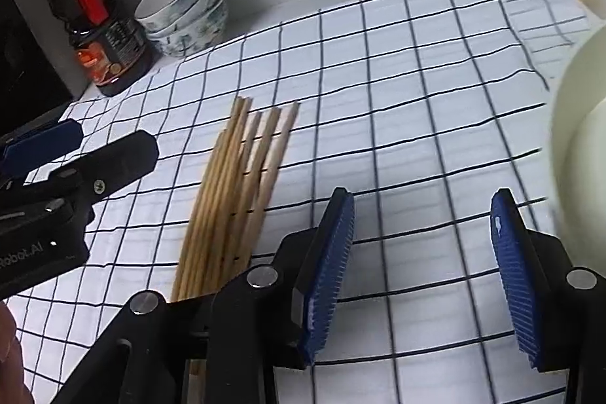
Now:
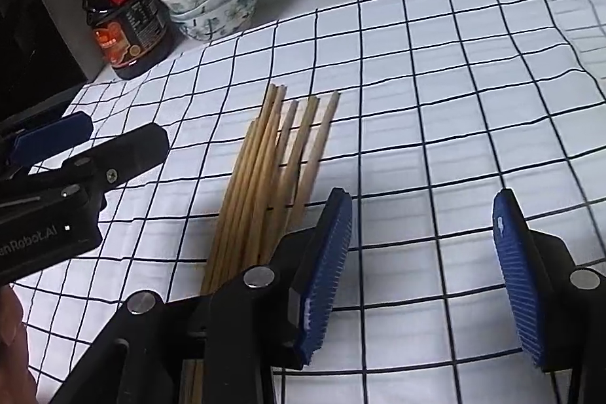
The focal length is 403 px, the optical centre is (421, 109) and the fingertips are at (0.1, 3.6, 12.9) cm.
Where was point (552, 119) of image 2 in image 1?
[498, 120]
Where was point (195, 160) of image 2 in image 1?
[169, 171]
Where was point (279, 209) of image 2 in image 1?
[241, 215]
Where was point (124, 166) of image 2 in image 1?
[111, 176]
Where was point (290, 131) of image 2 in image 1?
[253, 141]
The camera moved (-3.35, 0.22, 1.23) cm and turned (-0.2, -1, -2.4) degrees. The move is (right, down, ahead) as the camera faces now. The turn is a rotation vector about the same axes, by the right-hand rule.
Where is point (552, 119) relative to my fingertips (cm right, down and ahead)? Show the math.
Same point in image 1: (498, 120)
Lens distortion: too large to triangulate
Depth by eye ~ 28.4 cm
Right of the camera ~ 9.6 cm
Down from the camera ~ 0.7 cm
From the fingertips = (right, down, depth) - fingertips = (9.6, 0.7, 28.4) - (0.1, 3.6, 12.9) = (9.5, -2.9, 15.5) cm
Between the fingers? no
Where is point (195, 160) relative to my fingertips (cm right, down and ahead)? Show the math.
Same point in image 1: (169, 171)
Lens distortion: too large to triangulate
Depth by eye ~ 31.1 cm
Right of the camera ~ -19.8 cm
Down from the camera ~ 4.5 cm
From the fingertips = (right, down, depth) - fingertips = (-19.8, 4.5, 31.1) - (0.1, 3.6, 12.9) = (-19.9, 0.9, 18.2) cm
Between the fingers? no
